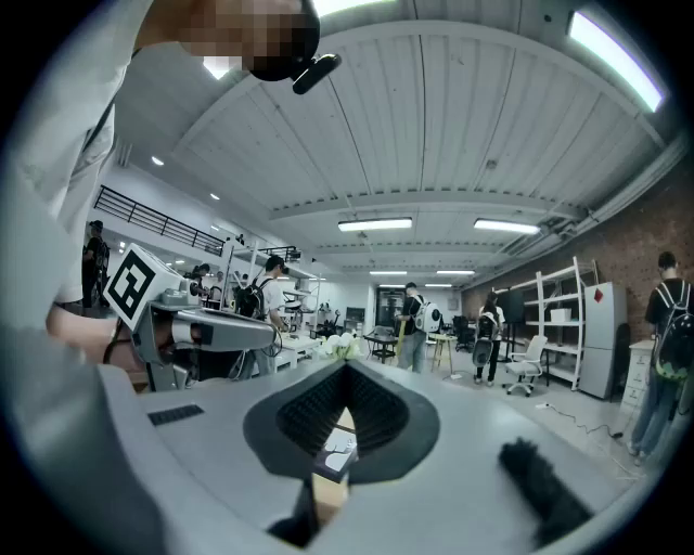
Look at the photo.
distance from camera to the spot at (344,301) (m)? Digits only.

5.04

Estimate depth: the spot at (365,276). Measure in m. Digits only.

5.05

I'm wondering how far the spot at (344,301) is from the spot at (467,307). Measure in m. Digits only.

4.38

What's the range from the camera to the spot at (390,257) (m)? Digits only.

4.59

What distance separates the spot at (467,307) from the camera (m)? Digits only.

5.04

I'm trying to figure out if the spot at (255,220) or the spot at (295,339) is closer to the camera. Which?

spot at (295,339)

